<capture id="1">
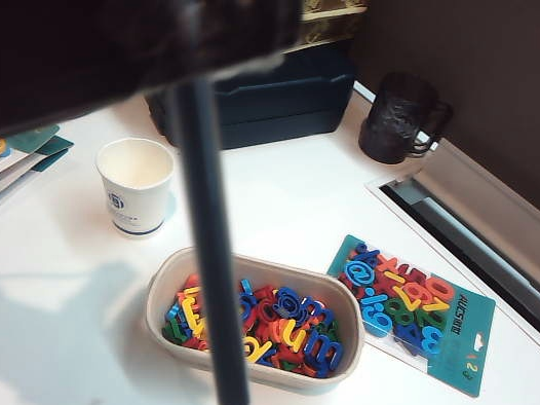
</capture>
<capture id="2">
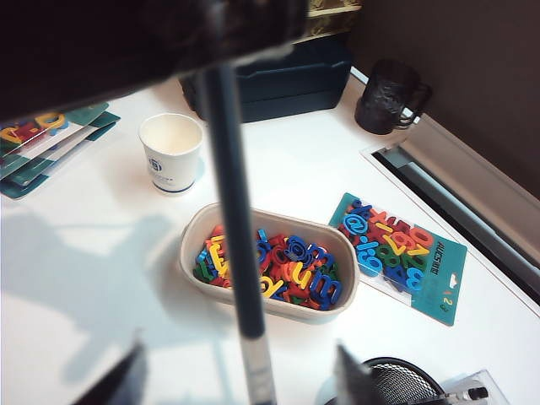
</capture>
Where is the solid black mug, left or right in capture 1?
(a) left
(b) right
b
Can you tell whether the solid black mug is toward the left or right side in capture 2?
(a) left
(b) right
b
